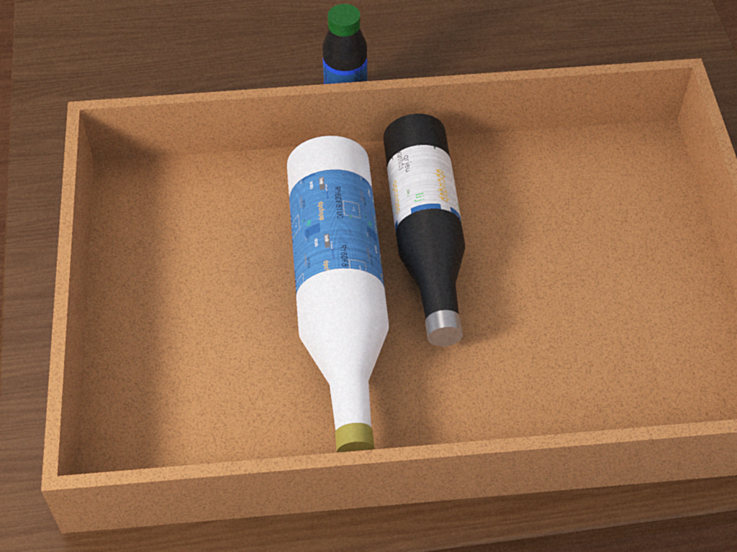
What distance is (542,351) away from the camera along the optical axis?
3.540 feet

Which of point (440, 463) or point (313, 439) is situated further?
point (313, 439)

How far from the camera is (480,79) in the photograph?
3.847 feet

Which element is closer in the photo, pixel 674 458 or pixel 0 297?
pixel 674 458

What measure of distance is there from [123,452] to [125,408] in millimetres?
42

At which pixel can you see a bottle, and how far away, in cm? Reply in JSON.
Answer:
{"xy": [338, 276], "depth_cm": 103.3}

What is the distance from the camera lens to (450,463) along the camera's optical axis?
37.34 inches

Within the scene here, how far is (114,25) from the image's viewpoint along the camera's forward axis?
132.7cm

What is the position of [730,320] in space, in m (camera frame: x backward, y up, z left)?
(-1.097, -0.040, -0.319)

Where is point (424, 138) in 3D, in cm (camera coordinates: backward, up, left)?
(-114.6, 12.7, -5.2)

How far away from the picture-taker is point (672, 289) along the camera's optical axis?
1.117 m

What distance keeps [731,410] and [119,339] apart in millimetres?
527

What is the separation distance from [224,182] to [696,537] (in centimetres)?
85.4

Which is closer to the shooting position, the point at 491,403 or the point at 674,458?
the point at 674,458

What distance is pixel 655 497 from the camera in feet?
3.280

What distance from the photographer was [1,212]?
198.3cm

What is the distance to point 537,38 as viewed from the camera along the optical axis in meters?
1.313

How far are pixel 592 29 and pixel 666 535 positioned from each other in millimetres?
709
